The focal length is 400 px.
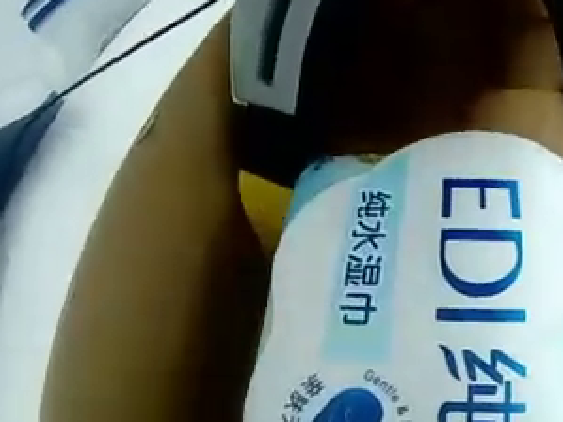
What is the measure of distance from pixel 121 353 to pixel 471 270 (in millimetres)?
80

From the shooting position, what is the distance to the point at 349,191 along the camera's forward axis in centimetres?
9.6

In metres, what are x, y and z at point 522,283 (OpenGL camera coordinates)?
(0.046, -0.013, -0.066)

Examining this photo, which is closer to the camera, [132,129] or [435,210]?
[435,210]

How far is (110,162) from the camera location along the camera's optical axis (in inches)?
10.05

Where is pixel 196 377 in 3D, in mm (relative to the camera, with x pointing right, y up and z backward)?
(-27, -46, -108)

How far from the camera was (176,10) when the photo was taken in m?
0.405

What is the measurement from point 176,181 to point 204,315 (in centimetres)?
3.9

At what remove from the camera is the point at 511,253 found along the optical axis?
0.070 meters

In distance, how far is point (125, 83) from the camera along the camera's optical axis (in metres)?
0.324

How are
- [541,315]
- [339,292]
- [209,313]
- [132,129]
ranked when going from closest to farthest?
[541,315]
[339,292]
[209,313]
[132,129]

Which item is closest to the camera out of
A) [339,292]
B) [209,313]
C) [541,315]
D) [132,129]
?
[541,315]

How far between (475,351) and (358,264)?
3.1 cm

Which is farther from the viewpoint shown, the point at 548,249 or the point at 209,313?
the point at 209,313

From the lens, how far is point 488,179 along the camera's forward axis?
0.081 meters

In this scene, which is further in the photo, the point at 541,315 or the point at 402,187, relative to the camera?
the point at 402,187

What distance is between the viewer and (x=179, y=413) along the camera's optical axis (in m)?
0.098

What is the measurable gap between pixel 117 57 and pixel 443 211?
403 mm

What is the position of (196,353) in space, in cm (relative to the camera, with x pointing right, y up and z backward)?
(-2.7, -3.9, -11.0)

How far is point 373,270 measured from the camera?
0.081 metres

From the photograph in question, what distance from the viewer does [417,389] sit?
0.064 metres

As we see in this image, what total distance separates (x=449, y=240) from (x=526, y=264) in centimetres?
1.7

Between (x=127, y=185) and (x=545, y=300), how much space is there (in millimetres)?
96
